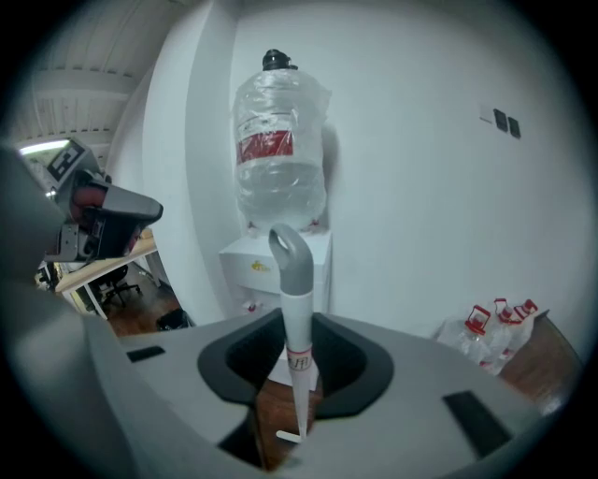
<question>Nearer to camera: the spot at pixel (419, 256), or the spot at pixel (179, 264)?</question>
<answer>the spot at pixel (419, 256)</answer>
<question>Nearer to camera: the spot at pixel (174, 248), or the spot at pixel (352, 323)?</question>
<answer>the spot at pixel (352, 323)</answer>
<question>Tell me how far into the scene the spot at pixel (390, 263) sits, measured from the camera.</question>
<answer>51.7cm</answer>
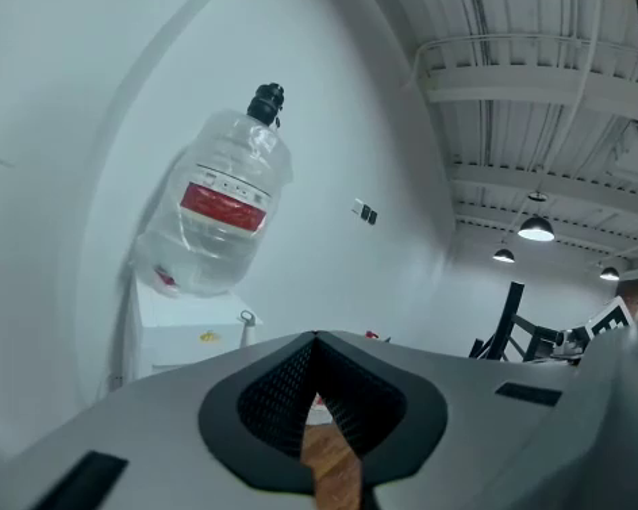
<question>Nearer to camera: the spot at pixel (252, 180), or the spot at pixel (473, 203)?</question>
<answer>the spot at pixel (252, 180)</answer>
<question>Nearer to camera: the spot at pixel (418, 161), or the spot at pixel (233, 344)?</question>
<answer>the spot at pixel (233, 344)</answer>
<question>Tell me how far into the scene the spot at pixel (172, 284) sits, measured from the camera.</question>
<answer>41.3cm</answer>
